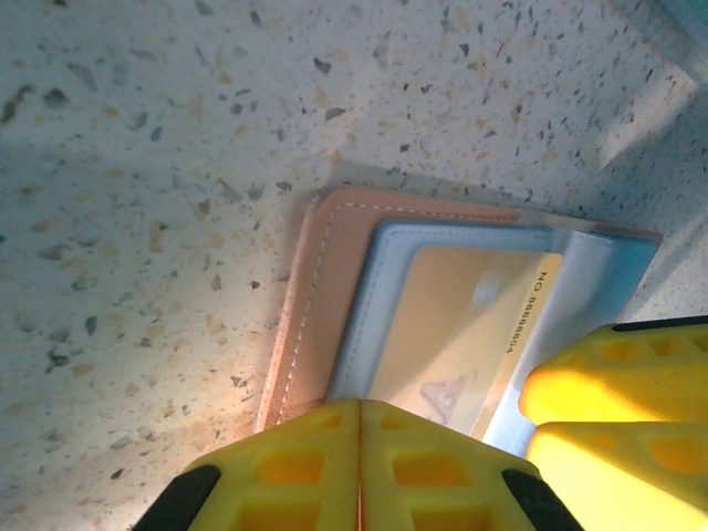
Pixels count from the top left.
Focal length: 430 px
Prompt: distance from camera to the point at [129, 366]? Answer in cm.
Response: 7.0 cm.

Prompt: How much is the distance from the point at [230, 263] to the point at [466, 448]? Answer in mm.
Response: 49 mm.

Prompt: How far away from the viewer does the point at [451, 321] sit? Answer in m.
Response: 0.101 m.

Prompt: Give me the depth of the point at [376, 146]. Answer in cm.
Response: 7.9 cm.

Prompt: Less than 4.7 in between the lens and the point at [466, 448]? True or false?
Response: True.

